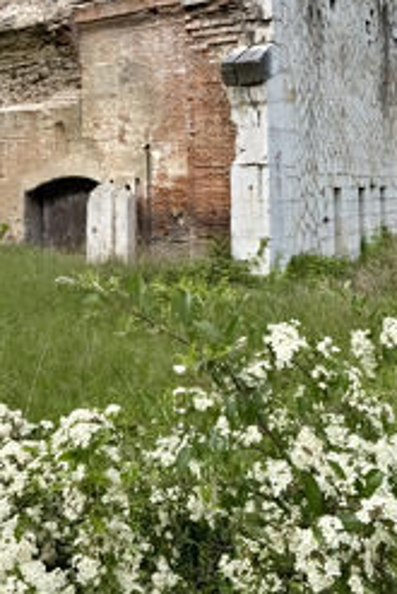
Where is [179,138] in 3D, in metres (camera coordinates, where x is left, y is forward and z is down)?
(0.20, 7.23, -1.80)

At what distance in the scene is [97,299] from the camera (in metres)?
1.94

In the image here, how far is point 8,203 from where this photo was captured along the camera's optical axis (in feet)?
28.6

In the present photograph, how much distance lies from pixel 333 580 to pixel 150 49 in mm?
6524

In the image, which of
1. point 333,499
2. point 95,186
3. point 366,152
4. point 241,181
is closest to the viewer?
point 333,499

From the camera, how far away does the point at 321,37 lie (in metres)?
7.91

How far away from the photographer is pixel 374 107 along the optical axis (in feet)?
33.6

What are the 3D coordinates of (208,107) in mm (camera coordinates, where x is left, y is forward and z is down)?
(-128, 6911, -2070)

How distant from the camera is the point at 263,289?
6421 millimetres

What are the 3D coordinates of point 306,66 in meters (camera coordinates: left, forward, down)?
(-1.29, 7.45, -2.70)

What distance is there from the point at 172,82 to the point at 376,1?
5.04 m

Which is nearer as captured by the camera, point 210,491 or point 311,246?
point 210,491

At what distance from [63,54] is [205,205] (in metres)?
2.95

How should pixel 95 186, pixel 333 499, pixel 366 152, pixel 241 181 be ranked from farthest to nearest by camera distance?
pixel 366 152
pixel 95 186
pixel 241 181
pixel 333 499

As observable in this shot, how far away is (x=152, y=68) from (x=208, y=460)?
6.27 meters

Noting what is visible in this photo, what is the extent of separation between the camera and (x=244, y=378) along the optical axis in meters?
2.01

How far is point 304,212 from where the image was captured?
24.7 feet

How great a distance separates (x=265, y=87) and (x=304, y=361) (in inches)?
191

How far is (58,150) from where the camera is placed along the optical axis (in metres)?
8.19

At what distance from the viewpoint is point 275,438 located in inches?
78.3

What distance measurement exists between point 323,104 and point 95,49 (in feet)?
9.60

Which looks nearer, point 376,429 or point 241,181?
point 376,429

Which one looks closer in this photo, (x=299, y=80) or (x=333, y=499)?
(x=333, y=499)
